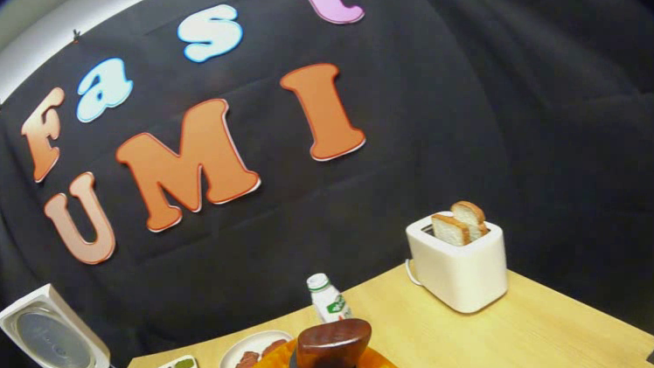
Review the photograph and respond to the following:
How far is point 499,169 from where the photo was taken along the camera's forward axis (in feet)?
2.817

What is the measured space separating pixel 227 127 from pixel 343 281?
24.23 inches

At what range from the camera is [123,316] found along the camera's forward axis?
707 mm

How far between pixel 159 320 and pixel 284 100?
0.904m

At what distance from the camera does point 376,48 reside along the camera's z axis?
77.2 cm

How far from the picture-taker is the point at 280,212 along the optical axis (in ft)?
2.498

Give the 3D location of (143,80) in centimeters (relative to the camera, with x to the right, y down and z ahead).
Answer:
(-54.1, -37.5, 66.1)

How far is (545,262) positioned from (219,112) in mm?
1220

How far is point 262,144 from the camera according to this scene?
2.426 ft

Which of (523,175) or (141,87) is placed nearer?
(141,87)

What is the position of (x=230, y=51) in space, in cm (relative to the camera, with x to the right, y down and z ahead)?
(-27.3, -45.0, 70.1)

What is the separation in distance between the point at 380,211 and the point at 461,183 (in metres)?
0.300

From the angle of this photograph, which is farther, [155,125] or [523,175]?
[523,175]

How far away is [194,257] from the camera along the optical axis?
2.390ft

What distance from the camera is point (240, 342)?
1.860ft

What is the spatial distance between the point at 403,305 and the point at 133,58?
1.101m

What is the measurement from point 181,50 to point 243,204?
57.5 cm

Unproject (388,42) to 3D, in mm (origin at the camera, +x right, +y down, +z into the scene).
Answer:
(197, -519, 777)

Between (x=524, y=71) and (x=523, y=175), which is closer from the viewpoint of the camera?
(x=524, y=71)

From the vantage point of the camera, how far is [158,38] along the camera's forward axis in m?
0.656

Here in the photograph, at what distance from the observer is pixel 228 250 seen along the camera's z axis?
2.442 feet
